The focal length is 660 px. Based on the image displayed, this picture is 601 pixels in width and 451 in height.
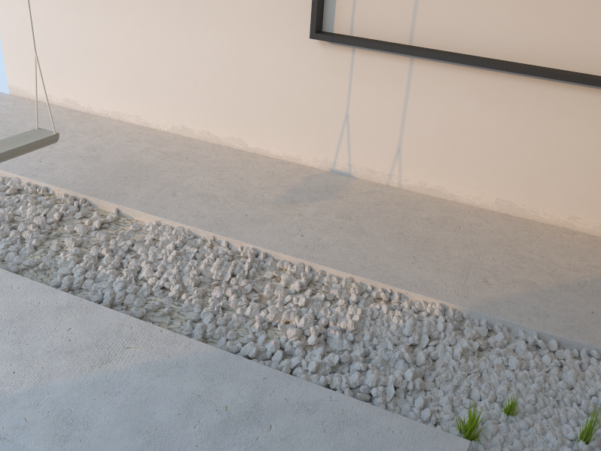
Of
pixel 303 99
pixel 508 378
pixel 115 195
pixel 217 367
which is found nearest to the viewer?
pixel 217 367

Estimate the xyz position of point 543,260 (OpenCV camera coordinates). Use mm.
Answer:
(1160, 166, 3163)

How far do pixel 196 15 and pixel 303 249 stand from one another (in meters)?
1.77

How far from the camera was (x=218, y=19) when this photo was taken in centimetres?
401

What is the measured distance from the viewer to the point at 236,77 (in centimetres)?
409

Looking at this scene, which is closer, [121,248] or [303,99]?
[121,248]

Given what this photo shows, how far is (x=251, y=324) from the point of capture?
260 cm

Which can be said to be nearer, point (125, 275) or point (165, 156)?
point (125, 275)

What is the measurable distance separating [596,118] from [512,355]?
4.63 feet

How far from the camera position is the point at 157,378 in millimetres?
2110

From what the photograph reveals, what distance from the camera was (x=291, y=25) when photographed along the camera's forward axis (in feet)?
12.5

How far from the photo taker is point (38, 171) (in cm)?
374

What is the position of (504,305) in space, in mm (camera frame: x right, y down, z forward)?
(860, 335, 2768)

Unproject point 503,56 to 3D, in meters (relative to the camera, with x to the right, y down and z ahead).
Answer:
(0.99, -0.82, 3.34)

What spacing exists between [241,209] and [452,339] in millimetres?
1379

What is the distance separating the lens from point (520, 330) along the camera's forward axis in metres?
2.64

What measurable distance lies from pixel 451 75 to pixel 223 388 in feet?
7.13

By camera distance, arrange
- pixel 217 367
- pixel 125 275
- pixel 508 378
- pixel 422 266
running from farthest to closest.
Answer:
1. pixel 422 266
2. pixel 125 275
3. pixel 508 378
4. pixel 217 367

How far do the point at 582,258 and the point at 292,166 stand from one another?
1730 mm

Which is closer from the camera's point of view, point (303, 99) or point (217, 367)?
point (217, 367)

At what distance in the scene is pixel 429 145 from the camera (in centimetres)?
369

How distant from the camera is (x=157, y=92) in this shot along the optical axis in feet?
14.4

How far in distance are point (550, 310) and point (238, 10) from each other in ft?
7.92
